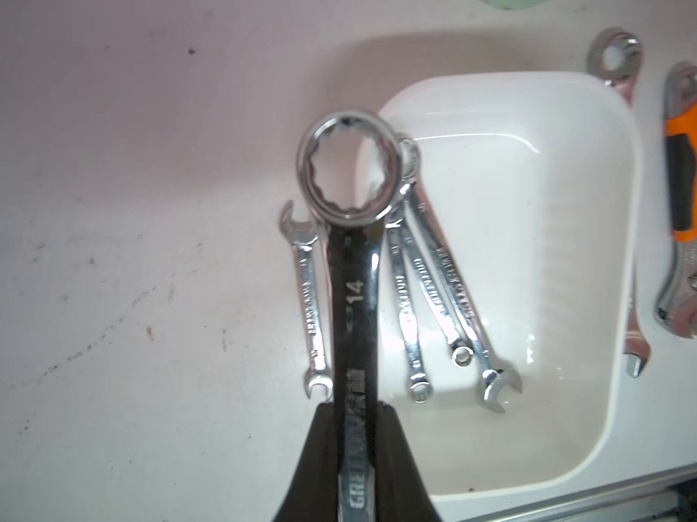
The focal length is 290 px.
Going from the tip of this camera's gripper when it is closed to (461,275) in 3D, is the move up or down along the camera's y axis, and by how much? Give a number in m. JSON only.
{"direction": "up", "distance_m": 0.038}

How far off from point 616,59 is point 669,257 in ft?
0.521

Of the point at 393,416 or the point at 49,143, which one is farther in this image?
the point at 49,143

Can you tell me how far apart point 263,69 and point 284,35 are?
0.083 ft

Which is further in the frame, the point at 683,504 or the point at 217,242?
the point at 683,504

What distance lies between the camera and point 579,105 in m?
0.169

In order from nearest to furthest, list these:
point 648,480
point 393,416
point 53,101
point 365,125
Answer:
point 365,125 → point 393,416 → point 53,101 → point 648,480

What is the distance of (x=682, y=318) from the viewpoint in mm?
239

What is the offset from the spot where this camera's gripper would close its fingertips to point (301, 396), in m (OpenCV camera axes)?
(-0.042, 0.058, 0.152)

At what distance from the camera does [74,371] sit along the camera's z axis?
0.237m

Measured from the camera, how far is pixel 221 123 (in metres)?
0.207

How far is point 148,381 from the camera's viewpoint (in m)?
0.241

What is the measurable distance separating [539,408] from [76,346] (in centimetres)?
36.9

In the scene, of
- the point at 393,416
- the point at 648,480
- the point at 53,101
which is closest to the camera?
the point at 393,416

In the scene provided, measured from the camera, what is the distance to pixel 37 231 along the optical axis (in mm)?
216

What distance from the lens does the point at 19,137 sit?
0.671 feet

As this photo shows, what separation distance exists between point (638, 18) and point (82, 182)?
0.413 m

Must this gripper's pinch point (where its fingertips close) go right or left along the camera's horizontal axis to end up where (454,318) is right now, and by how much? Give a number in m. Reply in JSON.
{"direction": "right", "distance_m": 0.084}

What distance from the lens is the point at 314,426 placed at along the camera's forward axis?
0.272 ft

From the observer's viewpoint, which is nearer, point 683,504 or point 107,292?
point 107,292

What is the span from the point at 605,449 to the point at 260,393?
1.061 feet

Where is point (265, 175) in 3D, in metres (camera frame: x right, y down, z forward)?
(-0.060, -0.058, 0.214)

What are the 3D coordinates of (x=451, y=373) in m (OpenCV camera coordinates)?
(0.089, 0.090, 0.249)

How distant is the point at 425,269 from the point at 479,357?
8.8 centimetres

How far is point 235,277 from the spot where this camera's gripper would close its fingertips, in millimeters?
163

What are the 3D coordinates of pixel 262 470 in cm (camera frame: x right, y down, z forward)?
(-7.5, 17.2, 26.0)

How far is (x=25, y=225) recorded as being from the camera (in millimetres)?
215
